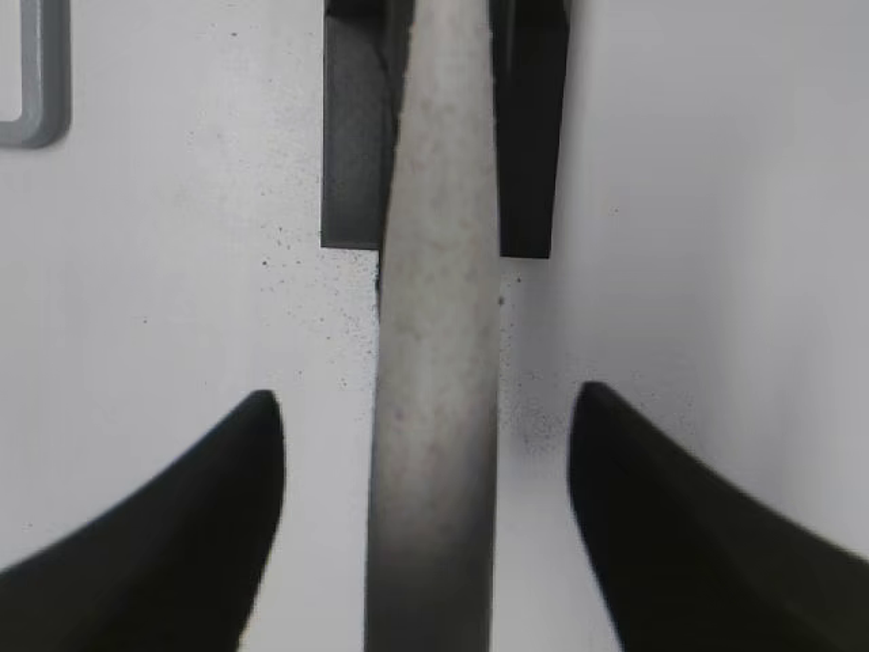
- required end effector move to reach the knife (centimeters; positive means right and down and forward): [+0.0, -3.2, -2.2]
